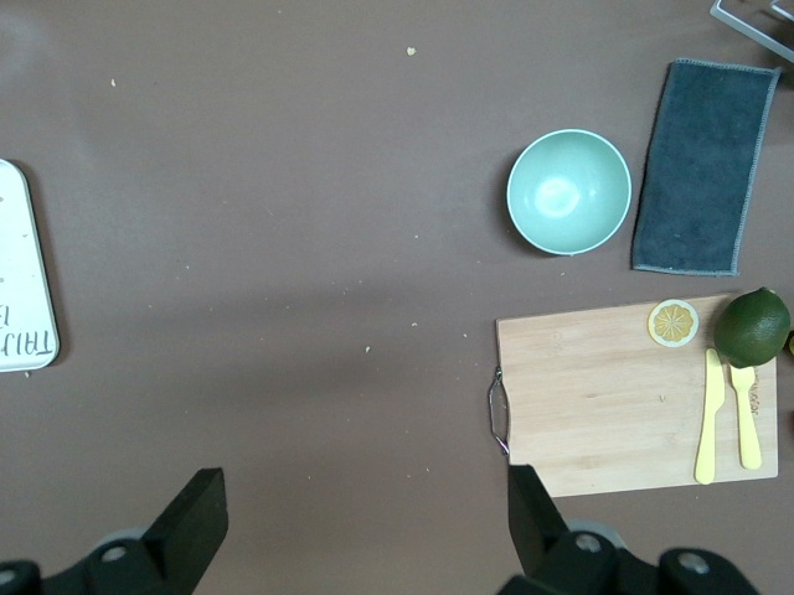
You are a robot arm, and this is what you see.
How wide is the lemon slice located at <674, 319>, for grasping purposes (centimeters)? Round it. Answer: Approximately 6 cm.
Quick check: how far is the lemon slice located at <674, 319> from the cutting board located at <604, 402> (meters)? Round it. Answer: Straight line: 0.13 m.
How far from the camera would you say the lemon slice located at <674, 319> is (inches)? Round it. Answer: Looks like 22 in.
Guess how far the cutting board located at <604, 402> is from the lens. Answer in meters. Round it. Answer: It's roughly 0.59 m from the lens.
